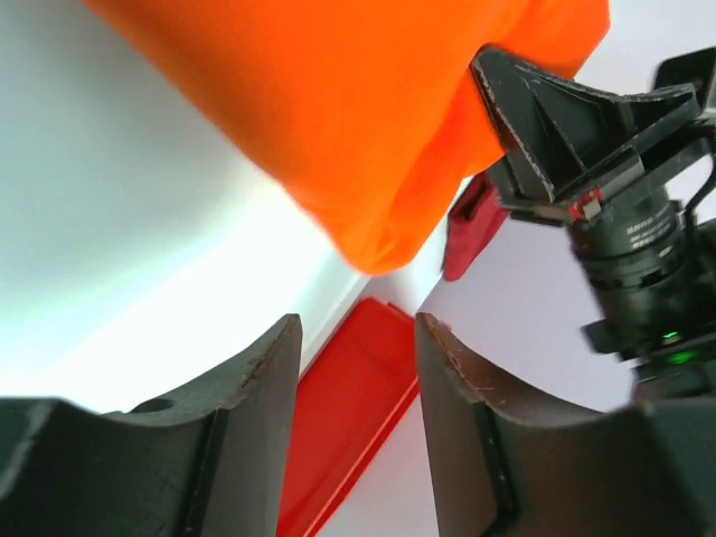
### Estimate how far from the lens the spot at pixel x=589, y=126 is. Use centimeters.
Approximately 22.6 centimeters.

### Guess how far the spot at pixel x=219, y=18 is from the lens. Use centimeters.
Roughly 9.9 centimeters.

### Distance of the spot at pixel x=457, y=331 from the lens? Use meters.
Roughly 0.776 meters.

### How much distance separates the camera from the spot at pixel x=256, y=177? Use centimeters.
It's roughly 16.2 centimeters from the lens.

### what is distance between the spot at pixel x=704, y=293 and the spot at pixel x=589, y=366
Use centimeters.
Best guess: 52.1 centimeters.

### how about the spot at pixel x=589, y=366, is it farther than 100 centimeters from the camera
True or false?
false

